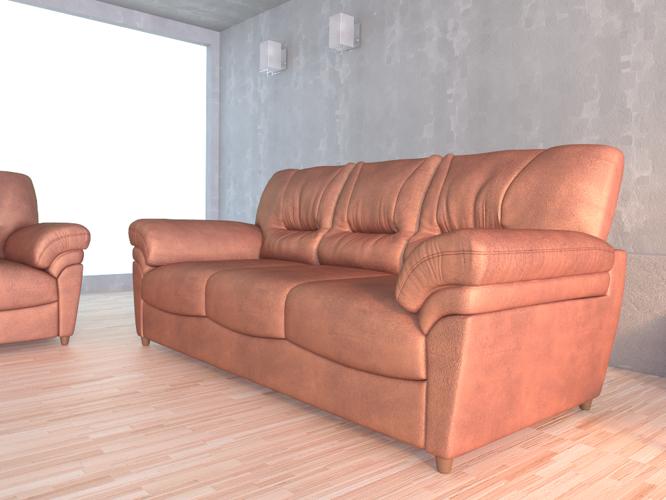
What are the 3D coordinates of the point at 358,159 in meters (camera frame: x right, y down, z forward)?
(0.18, -0.66, 4.22)

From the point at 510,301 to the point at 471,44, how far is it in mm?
2396

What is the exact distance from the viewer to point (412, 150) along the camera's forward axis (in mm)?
3834

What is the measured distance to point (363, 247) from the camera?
2.55m

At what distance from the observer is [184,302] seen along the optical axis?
254cm

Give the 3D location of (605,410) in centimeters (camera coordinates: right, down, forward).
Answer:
(98, 58, 208)

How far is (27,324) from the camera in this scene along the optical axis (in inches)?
111

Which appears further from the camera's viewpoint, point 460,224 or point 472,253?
point 460,224

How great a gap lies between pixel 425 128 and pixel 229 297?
6.71 feet

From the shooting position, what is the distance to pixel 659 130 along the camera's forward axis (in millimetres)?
2697

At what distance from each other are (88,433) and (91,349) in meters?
1.20

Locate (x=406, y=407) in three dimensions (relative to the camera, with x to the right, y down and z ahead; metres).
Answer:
(0.20, 0.44, 1.59)

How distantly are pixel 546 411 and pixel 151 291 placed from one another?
6.07 feet

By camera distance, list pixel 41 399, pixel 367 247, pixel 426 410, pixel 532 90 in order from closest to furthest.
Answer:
1. pixel 426 410
2. pixel 41 399
3. pixel 367 247
4. pixel 532 90

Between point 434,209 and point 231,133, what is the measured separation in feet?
11.7

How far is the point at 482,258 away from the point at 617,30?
2073 mm

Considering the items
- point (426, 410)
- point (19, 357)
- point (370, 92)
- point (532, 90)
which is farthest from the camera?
point (370, 92)

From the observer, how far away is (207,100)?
18.6 ft

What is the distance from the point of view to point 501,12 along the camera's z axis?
3309mm

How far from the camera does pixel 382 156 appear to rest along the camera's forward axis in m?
4.04

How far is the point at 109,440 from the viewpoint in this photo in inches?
67.9

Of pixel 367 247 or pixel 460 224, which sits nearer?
pixel 460 224

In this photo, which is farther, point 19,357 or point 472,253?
point 19,357
